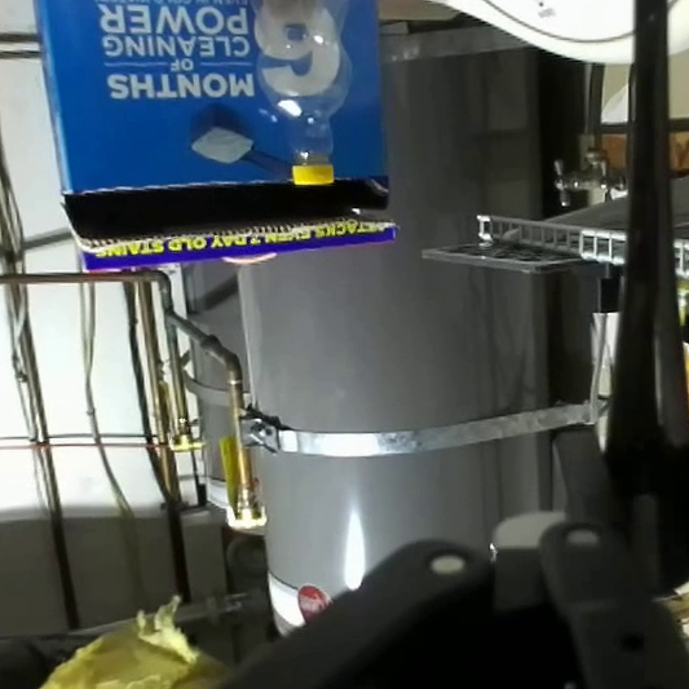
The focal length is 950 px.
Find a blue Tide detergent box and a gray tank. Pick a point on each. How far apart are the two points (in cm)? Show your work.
Blue Tide detergent box: pixel (168, 142), depth ≈ 85.2 cm
Gray tank: pixel (401, 503), depth ≈ 141.0 cm
Offset in the image plane ≈ 43.1 cm
Depth offset = 141.0 - 85.2 = 55.8 cm
Total distance = √(offset in the image plane² + depth offset²) = √(43.1² + 55.8²) = 70.5 cm
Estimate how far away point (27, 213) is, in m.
2.213
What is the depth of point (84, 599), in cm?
241.3
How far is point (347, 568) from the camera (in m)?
1.443
